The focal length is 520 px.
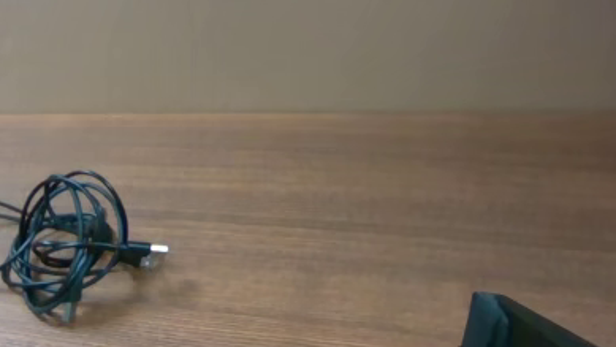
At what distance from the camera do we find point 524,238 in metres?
0.416

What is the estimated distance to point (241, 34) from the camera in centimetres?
58.5

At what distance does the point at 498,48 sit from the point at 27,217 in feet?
1.631

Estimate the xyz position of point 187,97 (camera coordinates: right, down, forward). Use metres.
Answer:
(-0.153, -0.097, 0.635)

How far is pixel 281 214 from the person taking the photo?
44.7 cm

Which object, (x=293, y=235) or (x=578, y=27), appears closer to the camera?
(x=293, y=235)

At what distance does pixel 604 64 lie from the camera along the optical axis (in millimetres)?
580

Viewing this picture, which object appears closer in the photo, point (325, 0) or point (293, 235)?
point (293, 235)

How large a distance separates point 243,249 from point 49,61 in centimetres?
41.1

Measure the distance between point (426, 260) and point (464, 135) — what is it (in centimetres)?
21.4

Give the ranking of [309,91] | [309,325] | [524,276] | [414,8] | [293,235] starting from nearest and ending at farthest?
[309,325] < [524,276] < [293,235] < [414,8] < [309,91]

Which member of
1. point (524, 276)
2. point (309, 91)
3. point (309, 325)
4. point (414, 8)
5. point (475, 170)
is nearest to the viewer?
point (309, 325)

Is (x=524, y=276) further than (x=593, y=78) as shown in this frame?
No

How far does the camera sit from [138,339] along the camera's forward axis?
1.077 feet

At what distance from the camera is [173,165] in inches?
20.60

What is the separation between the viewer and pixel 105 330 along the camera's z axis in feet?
1.096

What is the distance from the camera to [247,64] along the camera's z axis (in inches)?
23.85

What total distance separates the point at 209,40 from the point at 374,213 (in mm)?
294

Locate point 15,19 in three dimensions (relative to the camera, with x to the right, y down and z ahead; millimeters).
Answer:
(-373, -195, 593)

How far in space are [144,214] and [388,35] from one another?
12.88 inches

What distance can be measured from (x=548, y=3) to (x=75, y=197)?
1.618 feet

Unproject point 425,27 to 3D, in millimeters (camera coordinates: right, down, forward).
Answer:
(125, -159, 570)

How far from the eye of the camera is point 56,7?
580mm
